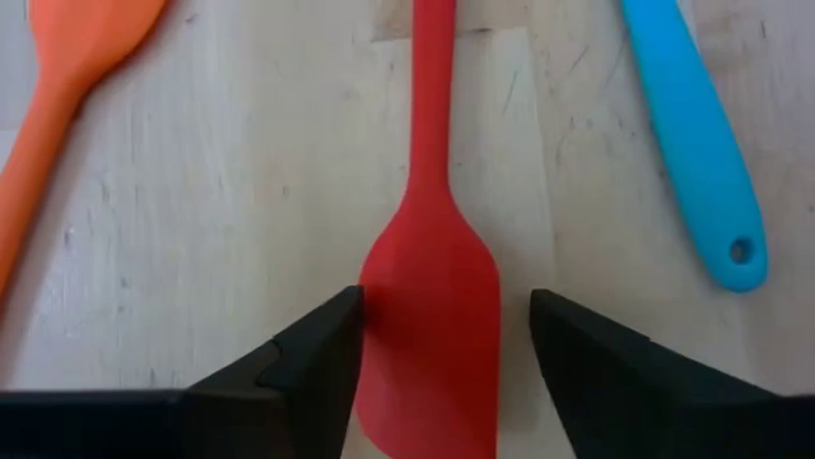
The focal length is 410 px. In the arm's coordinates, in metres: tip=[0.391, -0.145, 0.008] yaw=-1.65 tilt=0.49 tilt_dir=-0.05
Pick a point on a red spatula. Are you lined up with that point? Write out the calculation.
Red spatula: at (427, 318)
Spot straight below the gripper: (449, 305)
Offset right in the image ≈ -0.006 m
Offset up in the image ≈ -0.002 m
Image right, in the arm's axes = (cos(yaw), sin(yaw)) = (cos(-1.65), sin(-1.65)) = (-0.079, -0.997)
Image up, in the arm's axes = (-sin(yaw), cos(yaw)) = (0.997, -0.079)
Move = offset right × image right + offset up × image up = -0.006 × (-0.079, -0.997) + (-0.002) × (0.997, -0.079) = (-0.002, 0.006) m
Target = tip + move = (0.391, -0.145) + (-0.002, 0.006) = (0.389, -0.139) m
Distance to move = √((-0.002)² + 0.006²) = 0.006 m
Lined up (within 0.02 m)? 0.006 < 0.02, so yes
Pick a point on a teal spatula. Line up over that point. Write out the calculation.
Teal spatula: at (695, 134)
Spot straight below the gripper: (449, 305)
Offset right in the image ≈ 0.063 m
Offset up in the image ≈ 0.042 m
Image right, in the arm's axes = (cos(yaw), sin(yaw)) = (cos(-1.65), sin(-1.65)) = (-0.079, -0.997)
Image up, in the arm's axes = (-sin(yaw), cos(yaw)) = (0.997, -0.079)
Move = offset right × image right + offset up × image up = 0.063 × (-0.079, -0.997) + 0.042 × (0.997, -0.079) = (0.037, -0.066) m
Target = tip + move = (0.391, -0.145) + (0.037, -0.066) = (0.428, -0.211) m
Distance to move = √(0.037² + (-0.066)²) = 0.076 m
Lined up already (within 0.02 m)? 0.076 ≥ 0.02, so no
